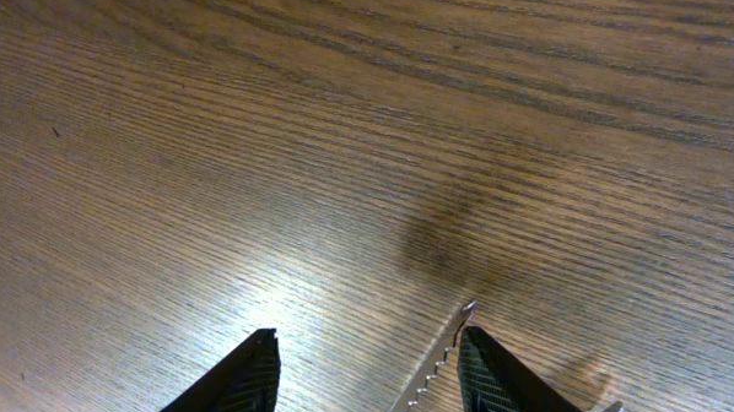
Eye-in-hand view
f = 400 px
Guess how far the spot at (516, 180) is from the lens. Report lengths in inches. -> Approx. 3.8 inches
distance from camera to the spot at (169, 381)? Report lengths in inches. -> Approx. 6.5 inches
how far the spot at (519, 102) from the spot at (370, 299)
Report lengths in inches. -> Approx. 2.7 inches
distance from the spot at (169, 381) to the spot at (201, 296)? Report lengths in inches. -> Approx. 1.9 inches
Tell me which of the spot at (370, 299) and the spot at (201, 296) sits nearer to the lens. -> The spot at (370, 299)
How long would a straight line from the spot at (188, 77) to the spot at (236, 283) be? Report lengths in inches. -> Approx. 2.8 inches
